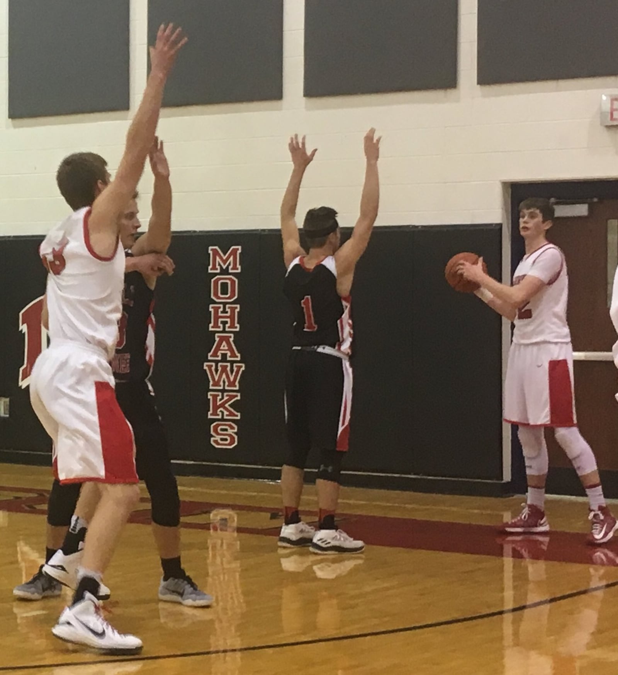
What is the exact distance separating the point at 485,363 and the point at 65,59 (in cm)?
448

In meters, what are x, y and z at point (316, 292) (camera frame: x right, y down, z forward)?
(0.04, -0.24, 6.63)

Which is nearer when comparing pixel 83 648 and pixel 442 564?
pixel 83 648

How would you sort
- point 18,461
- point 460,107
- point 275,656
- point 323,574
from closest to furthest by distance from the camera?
point 275,656 → point 323,574 → point 460,107 → point 18,461

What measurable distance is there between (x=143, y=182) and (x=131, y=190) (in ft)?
19.9

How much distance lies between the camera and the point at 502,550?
22.0 feet

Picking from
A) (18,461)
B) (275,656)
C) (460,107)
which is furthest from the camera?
(18,461)

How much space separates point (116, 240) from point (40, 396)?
625 millimetres

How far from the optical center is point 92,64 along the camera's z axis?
414 inches

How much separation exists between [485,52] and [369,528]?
11.9ft

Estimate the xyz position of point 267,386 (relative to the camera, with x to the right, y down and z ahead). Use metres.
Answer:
(-0.32, 0.38, 9.80)

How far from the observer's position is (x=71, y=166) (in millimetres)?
4695

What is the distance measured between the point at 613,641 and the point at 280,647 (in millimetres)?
1233

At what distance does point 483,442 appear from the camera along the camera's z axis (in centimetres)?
898

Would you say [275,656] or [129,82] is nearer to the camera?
[275,656]

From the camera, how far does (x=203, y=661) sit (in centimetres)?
431

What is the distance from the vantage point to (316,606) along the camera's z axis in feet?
17.2

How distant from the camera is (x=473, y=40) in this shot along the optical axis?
9062 millimetres

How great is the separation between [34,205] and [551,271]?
5.37 meters

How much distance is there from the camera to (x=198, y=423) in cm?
1002

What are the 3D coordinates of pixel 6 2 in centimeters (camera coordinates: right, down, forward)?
(-262, -291, 1092)

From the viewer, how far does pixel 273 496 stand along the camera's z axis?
8891mm
